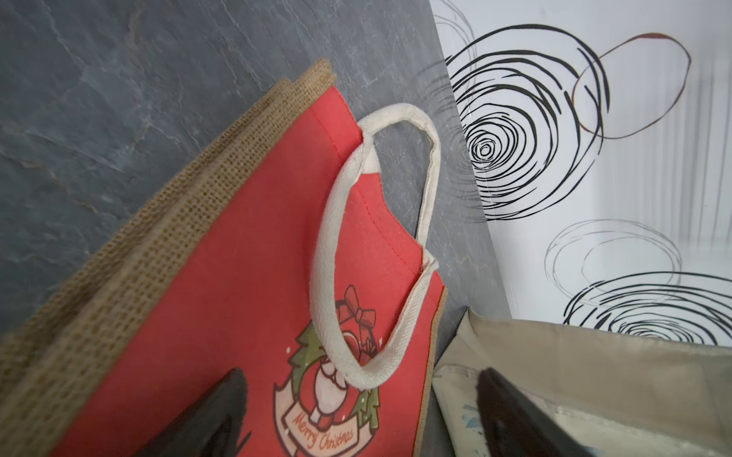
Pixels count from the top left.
Estimate the distance between the camera and the canvas bag at <636, 394>. (Unit: meters) 0.239
Vertically, in the tool's frame, how far is it from the tool tip's line to the canvas bag at <636, 394>? (Unit: meters) down: 0.148
lateral offset of the canvas bag at <636, 394> from the gripper fingers? (Unit: meters) right: 0.257
